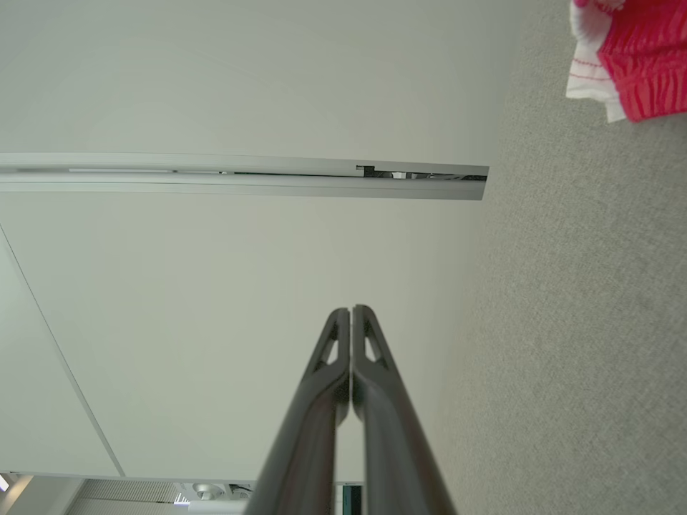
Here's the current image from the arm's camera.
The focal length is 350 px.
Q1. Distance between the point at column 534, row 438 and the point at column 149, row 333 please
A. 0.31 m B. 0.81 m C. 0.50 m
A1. B.

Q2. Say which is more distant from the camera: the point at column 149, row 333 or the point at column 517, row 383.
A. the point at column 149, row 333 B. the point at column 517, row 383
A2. A.

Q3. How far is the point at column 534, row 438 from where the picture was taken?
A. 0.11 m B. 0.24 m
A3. B.

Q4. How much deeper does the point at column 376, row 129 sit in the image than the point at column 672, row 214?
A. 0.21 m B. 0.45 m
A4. B.

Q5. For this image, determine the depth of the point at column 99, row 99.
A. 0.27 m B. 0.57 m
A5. B.

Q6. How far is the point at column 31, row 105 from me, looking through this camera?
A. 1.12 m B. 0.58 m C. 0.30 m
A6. B.

